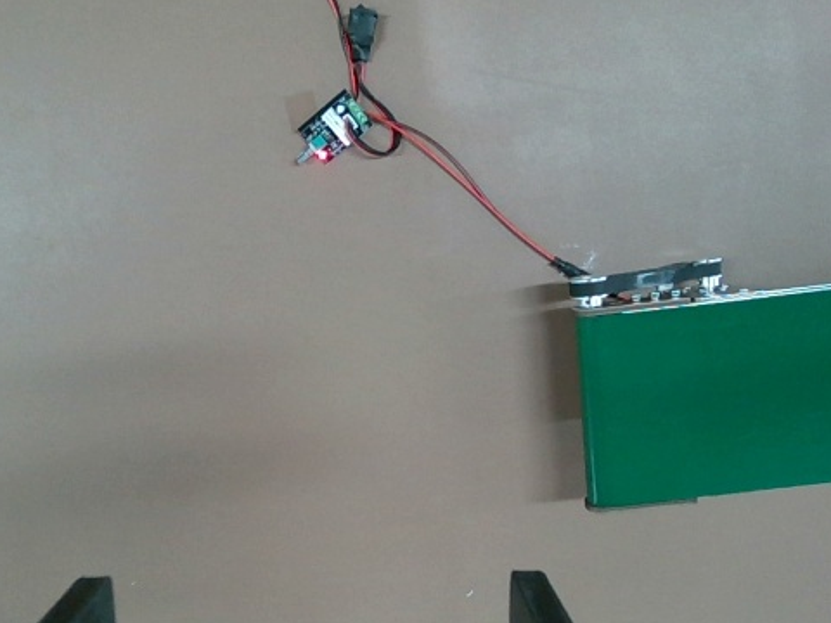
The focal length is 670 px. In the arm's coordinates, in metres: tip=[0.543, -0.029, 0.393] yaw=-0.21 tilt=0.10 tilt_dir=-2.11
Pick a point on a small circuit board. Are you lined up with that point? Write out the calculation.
Small circuit board: pixel (331, 130)
Where the gripper would land: (361, 322)
Gap right in the image: about -0.020 m
Gap up in the image: about 0.153 m
Image right, in the arm's axes = (cos(yaw), sin(yaw)) = (cos(-0.21), sin(-0.21)) = (0.978, -0.208)
Image up, in the arm's axes = (-sin(yaw), cos(yaw)) = (0.208, 0.978)
Move = gap right * image right + gap up * image up = -0.020 * (0.978, -0.208) + 0.153 * (0.208, 0.978) = (0.012, 0.154) m
Target = tip + move = (0.543, -0.029) + (0.012, 0.154) = (0.555, 0.125) m
Length of the move = sqrt(0.012^2 + 0.154^2) = 0.154 m
Lined up (within 0.02 m)? 0.154 >= 0.02, so no
